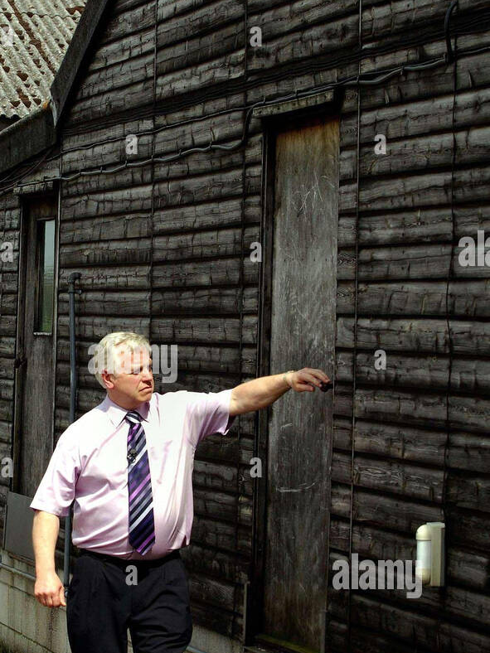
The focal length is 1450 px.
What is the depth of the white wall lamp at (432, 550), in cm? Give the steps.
Endpoints: (430, 522), (430, 587)
True size ≈ 25.4 cm
Size in the image = 587 - 522 = 65 px
Distance from the camera = focal length · true size / size in the image = 1450 · 25.4 / 65 = 566.6 cm
